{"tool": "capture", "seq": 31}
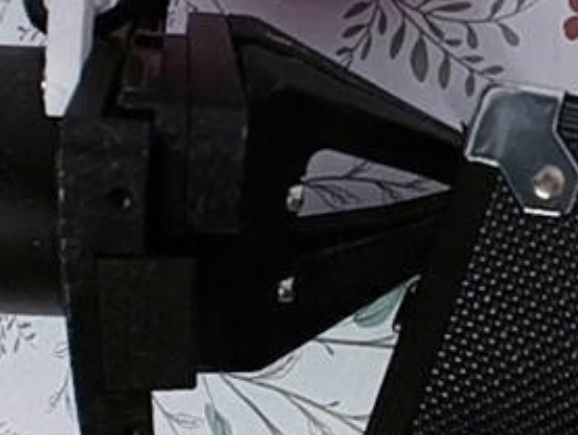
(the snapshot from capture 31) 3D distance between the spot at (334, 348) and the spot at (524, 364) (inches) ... 3.6
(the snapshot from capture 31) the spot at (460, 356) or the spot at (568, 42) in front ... spot at (460, 356)
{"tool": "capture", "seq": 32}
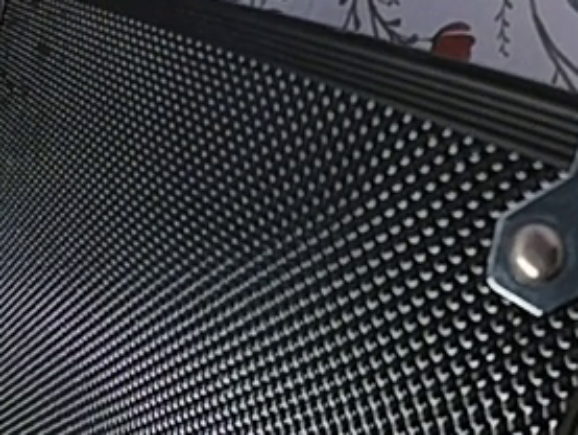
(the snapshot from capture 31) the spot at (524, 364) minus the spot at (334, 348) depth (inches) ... -3.4
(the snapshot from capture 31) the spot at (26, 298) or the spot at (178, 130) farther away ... spot at (26, 298)
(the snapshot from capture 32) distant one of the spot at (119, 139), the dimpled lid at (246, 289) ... spot at (119, 139)
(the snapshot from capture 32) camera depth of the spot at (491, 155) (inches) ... 2.8
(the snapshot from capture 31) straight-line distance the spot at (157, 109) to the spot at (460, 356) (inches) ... 2.4
